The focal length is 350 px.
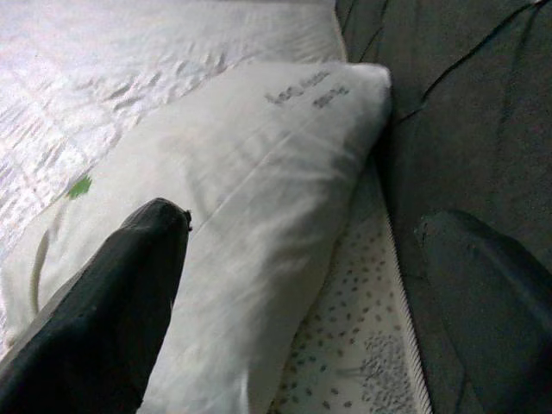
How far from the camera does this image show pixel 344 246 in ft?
1.633

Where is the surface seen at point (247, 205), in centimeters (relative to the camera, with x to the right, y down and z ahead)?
(-2.9, 0.2, 34.3)

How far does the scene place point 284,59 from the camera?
3.031 feet

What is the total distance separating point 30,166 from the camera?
0.601 meters

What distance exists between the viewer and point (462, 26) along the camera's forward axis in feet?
1.123

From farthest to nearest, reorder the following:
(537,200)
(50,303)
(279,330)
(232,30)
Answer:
(232,30) > (279,330) > (537,200) > (50,303)

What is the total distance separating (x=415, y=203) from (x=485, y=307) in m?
0.389

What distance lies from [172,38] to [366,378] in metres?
0.982

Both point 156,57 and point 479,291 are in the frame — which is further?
point 156,57

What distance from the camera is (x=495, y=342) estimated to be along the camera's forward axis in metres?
0.070

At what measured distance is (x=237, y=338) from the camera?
0.271 meters

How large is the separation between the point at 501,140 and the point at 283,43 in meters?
0.834

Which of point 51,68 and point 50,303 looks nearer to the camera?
point 50,303

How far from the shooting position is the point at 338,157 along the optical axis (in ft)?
1.433

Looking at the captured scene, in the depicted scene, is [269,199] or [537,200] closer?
[537,200]

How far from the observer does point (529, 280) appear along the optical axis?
6.5cm

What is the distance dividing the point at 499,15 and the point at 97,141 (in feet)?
2.099

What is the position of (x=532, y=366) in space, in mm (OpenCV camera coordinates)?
(45, 29, 62)

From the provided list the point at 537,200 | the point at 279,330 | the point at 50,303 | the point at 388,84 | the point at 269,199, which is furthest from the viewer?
the point at 388,84

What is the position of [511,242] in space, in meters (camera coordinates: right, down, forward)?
(0.050, 0.008, 0.075)

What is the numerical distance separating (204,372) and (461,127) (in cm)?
31.2

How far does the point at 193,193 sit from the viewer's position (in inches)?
13.50

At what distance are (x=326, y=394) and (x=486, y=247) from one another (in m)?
0.345
